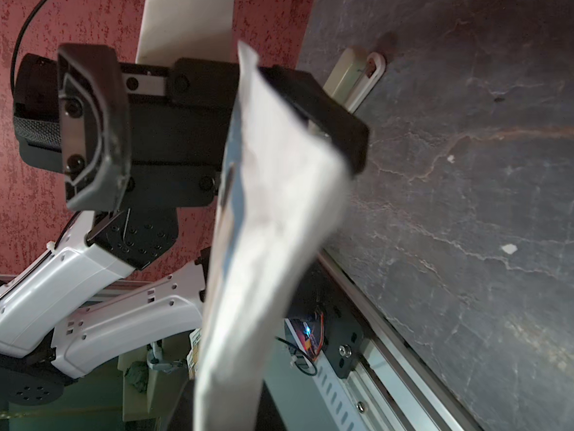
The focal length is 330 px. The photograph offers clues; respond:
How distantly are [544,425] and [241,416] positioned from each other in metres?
0.253

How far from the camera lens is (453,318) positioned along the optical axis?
294mm

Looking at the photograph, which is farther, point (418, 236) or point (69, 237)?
point (418, 236)

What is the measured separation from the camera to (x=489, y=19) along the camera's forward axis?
29.2cm

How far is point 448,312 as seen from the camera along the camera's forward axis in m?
0.297

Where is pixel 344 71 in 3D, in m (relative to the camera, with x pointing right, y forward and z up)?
(0.058, 0.375, 0.146)

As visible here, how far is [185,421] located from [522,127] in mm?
283

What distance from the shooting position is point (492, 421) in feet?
0.865

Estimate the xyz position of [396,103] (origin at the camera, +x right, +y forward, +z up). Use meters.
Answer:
(0.106, 0.365, 0.107)

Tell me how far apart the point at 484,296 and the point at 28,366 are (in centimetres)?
42.7

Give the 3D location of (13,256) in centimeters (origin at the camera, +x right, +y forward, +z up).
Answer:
(-53.8, 55.3, -7.8)

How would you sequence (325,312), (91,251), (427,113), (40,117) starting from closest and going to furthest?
(40,117) → (91,251) → (427,113) → (325,312)

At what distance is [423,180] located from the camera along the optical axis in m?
0.330

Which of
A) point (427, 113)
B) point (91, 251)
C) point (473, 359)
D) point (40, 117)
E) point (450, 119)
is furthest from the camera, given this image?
point (427, 113)

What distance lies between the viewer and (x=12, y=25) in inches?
16.40

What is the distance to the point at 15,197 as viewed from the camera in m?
0.512

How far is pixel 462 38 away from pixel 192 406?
0.337m

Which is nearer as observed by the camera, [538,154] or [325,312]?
[538,154]

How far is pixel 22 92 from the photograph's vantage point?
6.83 inches

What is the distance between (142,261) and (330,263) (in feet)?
0.798

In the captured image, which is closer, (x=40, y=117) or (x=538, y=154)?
(x=40, y=117)

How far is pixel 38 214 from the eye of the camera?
0.541m

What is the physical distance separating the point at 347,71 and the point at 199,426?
36.9 centimetres
